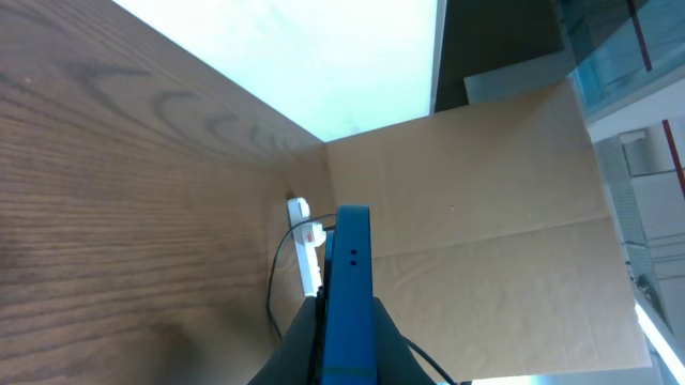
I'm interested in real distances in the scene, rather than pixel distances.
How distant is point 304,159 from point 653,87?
2060mm

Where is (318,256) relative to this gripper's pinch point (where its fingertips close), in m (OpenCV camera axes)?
(-0.067, 0.125, 0.774)

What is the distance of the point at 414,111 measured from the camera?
1000 millimetres

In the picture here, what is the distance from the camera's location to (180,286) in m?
0.379

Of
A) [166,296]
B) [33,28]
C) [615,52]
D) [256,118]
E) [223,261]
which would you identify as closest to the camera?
[33,28]

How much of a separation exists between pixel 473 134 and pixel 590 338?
645mm

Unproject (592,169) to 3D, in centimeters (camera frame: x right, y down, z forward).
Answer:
(68.0, -6.4, 94.9)

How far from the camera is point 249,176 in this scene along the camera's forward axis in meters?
0.599

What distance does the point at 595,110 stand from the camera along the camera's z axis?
89.56 inches

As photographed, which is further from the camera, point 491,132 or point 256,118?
point 491,132

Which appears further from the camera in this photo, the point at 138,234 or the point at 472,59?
the point at 472,59

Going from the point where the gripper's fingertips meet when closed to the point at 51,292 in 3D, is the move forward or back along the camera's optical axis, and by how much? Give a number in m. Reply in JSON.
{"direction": "forward", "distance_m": 0.154}

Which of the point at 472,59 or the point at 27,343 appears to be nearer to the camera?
the point at 27,343

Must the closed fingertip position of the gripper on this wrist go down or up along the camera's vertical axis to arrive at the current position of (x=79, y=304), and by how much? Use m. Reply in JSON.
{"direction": "down", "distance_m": 0.053}

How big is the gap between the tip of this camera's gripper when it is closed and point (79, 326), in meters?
0.273

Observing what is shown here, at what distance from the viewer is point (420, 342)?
1051 millimetres

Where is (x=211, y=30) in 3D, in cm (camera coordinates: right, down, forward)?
(-17.5, -21.2, 45.1)

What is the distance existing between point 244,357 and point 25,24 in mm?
423

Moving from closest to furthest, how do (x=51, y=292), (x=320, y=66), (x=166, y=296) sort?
(x=51, y=292)
(x=166, y=296)
(x=320, y=66)

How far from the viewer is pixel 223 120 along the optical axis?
0.548m

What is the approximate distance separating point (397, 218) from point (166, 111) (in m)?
0.798

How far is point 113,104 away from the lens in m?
0.340

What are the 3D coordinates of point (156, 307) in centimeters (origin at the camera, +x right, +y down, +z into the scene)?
(-18.6, 11.3, 34.0)

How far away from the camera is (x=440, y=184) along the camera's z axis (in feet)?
3.487

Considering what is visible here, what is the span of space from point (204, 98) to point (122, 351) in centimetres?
34.7

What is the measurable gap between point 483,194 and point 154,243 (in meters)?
0.905

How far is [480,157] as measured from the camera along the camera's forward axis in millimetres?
1035
